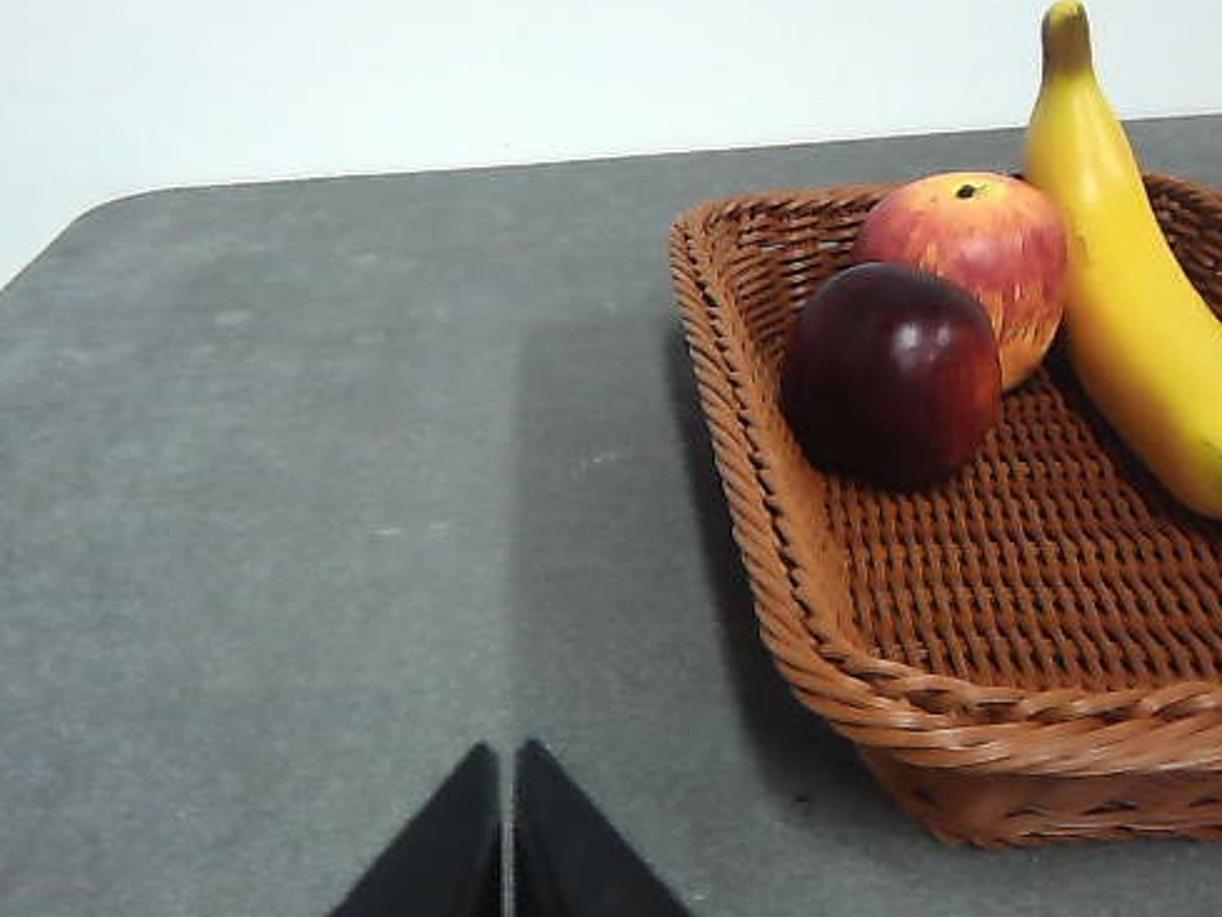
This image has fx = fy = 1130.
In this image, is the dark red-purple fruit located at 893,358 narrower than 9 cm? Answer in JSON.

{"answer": true}

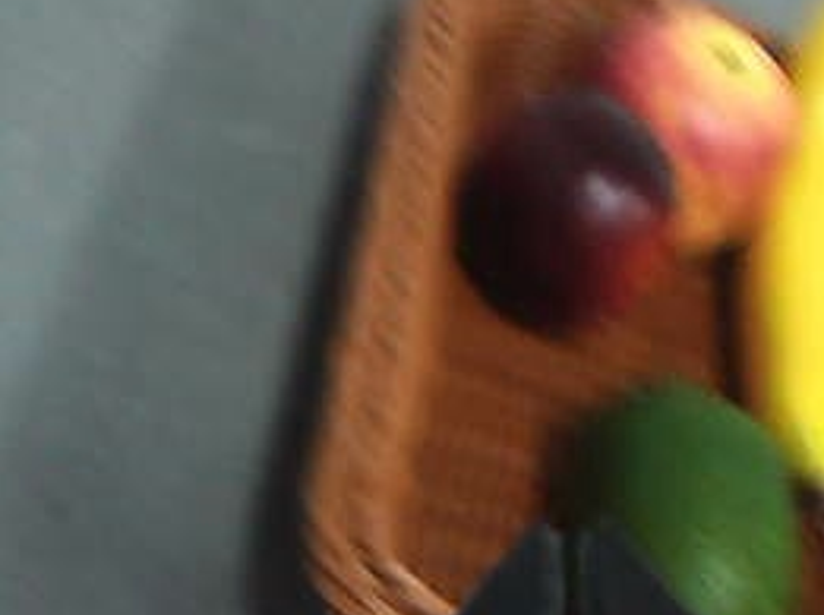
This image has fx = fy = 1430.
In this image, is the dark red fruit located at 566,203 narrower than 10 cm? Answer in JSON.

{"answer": true}

